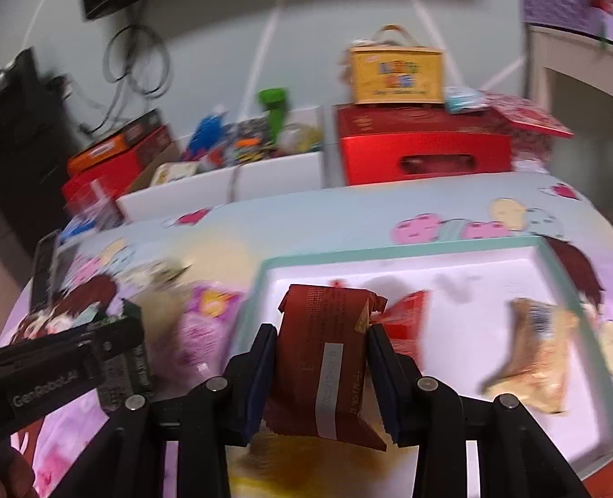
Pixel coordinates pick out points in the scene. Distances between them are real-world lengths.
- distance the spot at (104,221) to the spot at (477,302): 74 cm
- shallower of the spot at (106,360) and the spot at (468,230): The spot at (106,360)
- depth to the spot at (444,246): 25 cm
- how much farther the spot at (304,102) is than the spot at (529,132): 21 cm
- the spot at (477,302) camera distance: 22 cm
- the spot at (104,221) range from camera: 55 cm
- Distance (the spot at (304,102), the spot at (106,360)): 69 cm
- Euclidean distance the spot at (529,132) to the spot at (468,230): 42 cm
